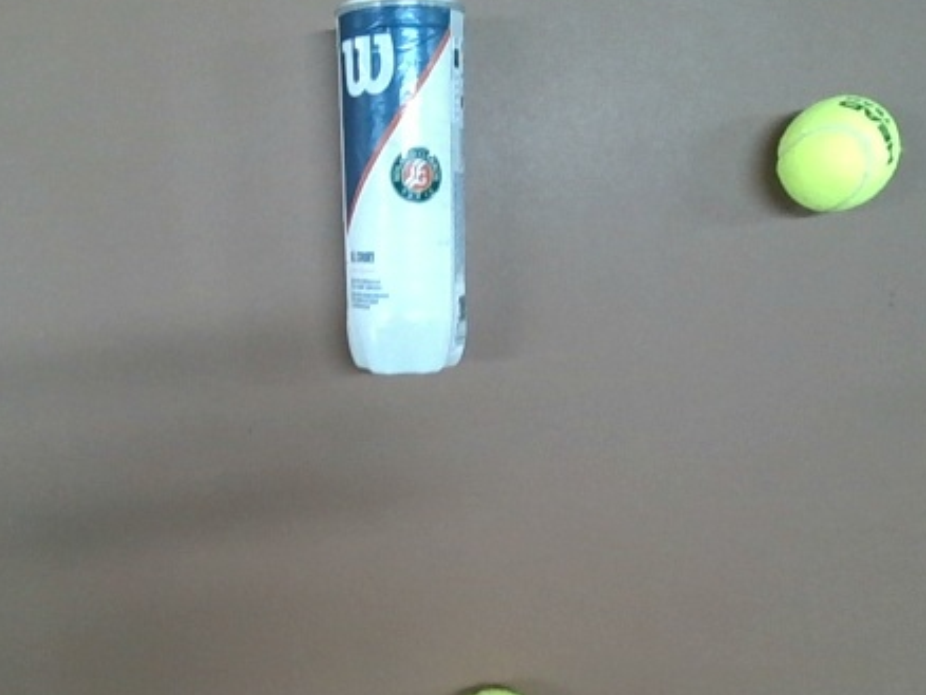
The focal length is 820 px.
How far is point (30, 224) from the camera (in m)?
0.530
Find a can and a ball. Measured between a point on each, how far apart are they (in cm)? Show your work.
Can: at (400, 39), depth ≈ 44.1 cm
Ball: at (842, 146), depth ≈ 47.1 cm
Offset in the image plane ≈ 26.1 cm
Depth offset = 47.1 - 44.1 = 3.0 cm
Distance = √(offset in the image plane² + depth offset²) = √(26.1² + 3.0²) = 26.3 cm
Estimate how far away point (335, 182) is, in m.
0.527
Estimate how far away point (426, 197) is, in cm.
46.6
